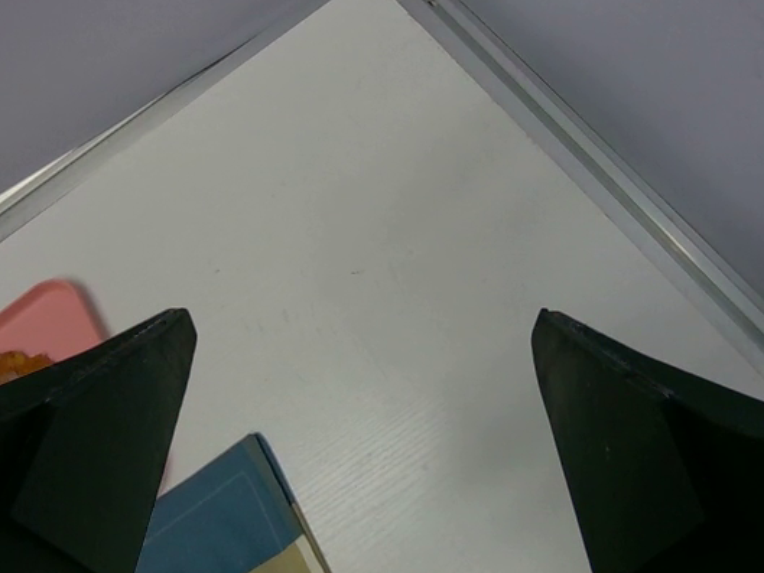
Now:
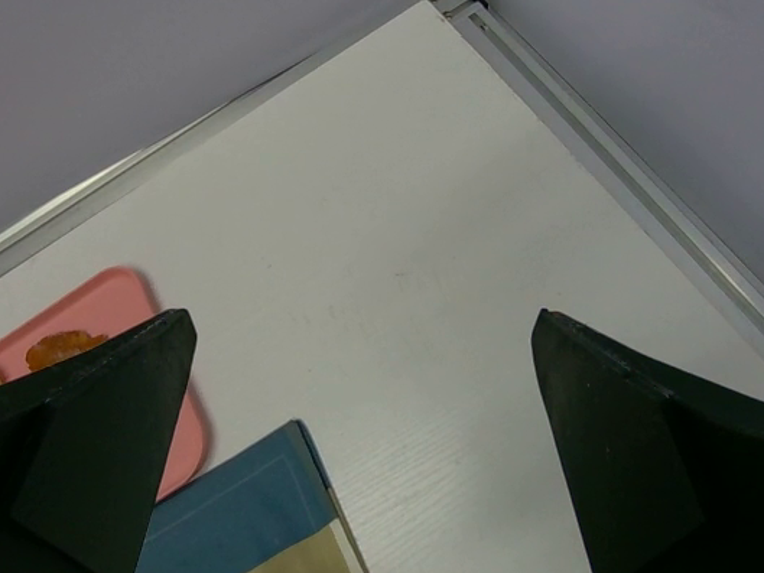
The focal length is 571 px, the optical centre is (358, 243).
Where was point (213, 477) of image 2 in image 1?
[170, 499]
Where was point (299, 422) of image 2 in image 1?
[258, 435]
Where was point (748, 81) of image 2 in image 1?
[707, 56]
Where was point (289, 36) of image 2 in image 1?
[224, 20]
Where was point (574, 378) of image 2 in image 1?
on the gripper
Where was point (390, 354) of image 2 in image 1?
[350, 357]
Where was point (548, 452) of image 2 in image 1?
[517, 451]
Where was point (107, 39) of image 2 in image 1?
[18, 32]
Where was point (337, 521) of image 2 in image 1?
[303, 538]
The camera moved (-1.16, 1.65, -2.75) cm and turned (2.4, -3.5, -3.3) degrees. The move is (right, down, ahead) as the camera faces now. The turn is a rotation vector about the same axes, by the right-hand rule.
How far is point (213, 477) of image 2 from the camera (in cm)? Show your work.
Same point in image 1: (170, 499)
Lens distortion: small
With the camera's turn undone = (170, 499) rotated by (-2.4, 3.5, 3.3) degrees = (190, 513)
Parallax in y = 513 − 477 = 36 px
Pixels from centre = 513 − 243 = 270 px
Depth = (focal length × move down − pixels from centre × move ahead) / parallax = (571 × 1.65 − 270 × (-2.75)) / 36 = (942.15 − (-742.5)) / 36 = 1684.65 / 36 = 46.8 cm
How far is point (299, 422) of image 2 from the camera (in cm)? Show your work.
Same point in image 1: (258, 435)
Lens distortion: small
With the camera's turn undone = (258, 435) rotated by (-2.4, 3.5, 3.3) degrees = (281, 455)
Parallax in y = 455 − 422 = 33 px
Pixels from centre = 455 − 243 = 212 px
Depth = (focal length × move down − pixels from centre × move ahead) / parallax = (571 × 1.65 − 212 × (-2.75)) / 33 = (942.15 − (-583)) / 33 = 1525.15 / 33 = 46.2 cm
